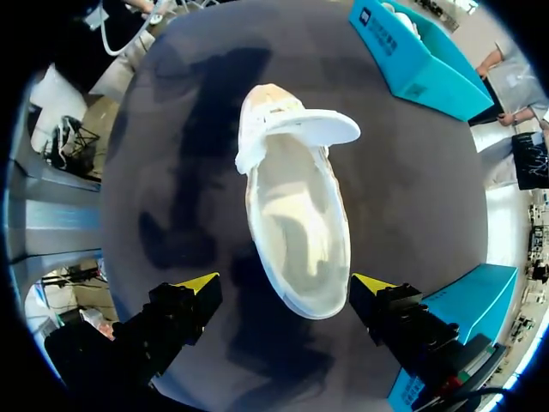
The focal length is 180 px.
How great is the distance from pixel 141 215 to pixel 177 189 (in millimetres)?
93

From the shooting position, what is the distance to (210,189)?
0.245 metres

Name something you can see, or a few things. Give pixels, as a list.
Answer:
- tongue [313, 128]
- sneaker [296, 207]

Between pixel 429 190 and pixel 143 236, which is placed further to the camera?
pixel 429 190

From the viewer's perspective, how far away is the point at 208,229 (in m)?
0.241

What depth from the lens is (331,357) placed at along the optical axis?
0.233 m

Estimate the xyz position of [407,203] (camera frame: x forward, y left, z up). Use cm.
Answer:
(25.4, -20.1, 1.2)

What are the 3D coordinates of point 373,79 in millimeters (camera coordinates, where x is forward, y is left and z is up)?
(269, -180, 273)

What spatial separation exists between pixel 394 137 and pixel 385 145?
30 mm

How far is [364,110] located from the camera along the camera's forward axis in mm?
262

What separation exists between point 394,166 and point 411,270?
183 millimetres

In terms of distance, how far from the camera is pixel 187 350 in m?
0.223

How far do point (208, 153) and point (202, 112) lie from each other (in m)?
0.086

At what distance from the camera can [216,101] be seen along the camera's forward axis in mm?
254

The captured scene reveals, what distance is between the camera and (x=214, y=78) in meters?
0.258

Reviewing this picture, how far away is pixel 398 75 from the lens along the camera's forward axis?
225 mm
